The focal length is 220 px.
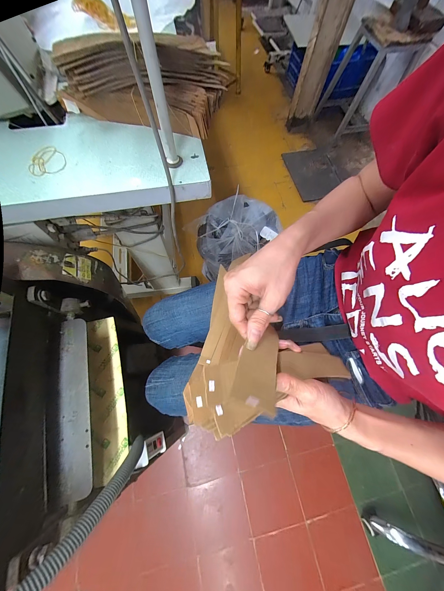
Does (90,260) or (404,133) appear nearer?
(404,133)

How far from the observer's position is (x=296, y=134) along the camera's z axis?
1.68m

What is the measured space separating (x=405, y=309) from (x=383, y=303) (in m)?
0.03

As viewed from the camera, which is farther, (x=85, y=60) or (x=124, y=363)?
(x=124, y=363)

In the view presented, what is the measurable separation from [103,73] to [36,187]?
0.20 meters

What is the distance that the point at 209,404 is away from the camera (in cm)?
20.8

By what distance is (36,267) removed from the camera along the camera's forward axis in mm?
377

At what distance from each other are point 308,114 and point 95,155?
5.891 ft

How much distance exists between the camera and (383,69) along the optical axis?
1.34 meters

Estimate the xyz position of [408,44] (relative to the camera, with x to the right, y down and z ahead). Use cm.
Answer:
(89.7, -121.1, 105.7)

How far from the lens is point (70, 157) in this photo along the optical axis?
1.232 feet

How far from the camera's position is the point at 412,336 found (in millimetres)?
221

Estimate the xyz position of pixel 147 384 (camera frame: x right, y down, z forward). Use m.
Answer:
(-0.157, 0.188, 0.461)

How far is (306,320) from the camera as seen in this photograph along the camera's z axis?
395 millimetres

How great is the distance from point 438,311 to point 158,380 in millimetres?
437

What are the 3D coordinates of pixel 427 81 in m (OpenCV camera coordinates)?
(0.184, -0.193, 0.197)

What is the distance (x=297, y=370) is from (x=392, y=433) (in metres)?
0.13

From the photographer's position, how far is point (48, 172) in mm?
360

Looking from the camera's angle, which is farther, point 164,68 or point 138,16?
point 164,68

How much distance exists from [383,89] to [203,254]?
1.73 metres

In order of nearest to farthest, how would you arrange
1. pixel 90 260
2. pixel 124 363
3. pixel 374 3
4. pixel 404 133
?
pixel 404 133 → pixel 90 260 → pixel 124 363 → pixel 374 3

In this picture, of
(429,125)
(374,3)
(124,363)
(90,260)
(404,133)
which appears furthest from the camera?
(374,3)

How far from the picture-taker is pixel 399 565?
28.95 inches
